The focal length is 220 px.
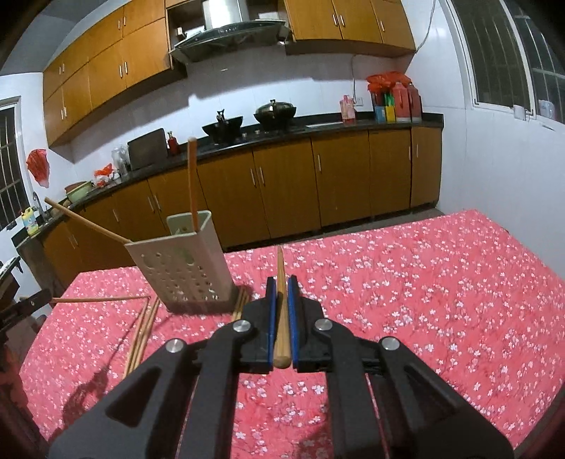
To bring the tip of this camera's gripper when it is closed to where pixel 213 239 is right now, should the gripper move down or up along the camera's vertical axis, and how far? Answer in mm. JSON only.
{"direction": "up", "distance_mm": 24}

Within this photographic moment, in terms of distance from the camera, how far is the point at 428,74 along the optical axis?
3.748 ft

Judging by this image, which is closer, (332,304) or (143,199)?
(332,304)

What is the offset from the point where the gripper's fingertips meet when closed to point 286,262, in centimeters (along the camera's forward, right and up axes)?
(26.3, 0.8, -2.3)

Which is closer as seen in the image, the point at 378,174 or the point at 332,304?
the point at 332,304

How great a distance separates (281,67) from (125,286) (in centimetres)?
190.6

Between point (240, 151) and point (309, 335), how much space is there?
1331mm

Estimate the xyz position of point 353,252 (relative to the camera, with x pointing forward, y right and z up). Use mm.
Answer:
(385, 132, -42)

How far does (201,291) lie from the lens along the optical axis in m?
0.291

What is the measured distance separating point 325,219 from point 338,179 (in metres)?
0.311

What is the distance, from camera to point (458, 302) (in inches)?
8.90

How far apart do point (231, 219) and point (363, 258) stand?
121.8 centimetres

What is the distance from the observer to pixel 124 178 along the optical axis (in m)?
1.405

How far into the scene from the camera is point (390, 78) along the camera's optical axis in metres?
1.384

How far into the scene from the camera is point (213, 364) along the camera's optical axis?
0.188 feet

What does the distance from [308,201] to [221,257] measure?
1.232 meters

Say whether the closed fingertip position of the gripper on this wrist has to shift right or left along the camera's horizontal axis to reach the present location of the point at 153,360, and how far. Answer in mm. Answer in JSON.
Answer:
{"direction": "left", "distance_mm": 45}

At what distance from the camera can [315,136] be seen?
127.5 cm

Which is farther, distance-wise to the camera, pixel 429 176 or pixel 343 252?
pixel 429 176

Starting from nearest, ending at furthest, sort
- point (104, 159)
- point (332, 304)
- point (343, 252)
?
point (332, 304) < point (343, 252) < point (104, 159)

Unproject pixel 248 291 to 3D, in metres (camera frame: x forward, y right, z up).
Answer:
(0.341, -0.054, -0.099)

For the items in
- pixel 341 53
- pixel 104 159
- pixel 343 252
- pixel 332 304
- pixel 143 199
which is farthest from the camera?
pixel 104 159

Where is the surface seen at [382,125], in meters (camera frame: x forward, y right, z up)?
(1.271, 0.701, 0.728)

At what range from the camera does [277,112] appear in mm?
1354

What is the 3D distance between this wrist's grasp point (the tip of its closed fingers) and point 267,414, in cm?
15.9

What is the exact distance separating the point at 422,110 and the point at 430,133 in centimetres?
34.9

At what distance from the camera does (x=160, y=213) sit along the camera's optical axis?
54.16 inches
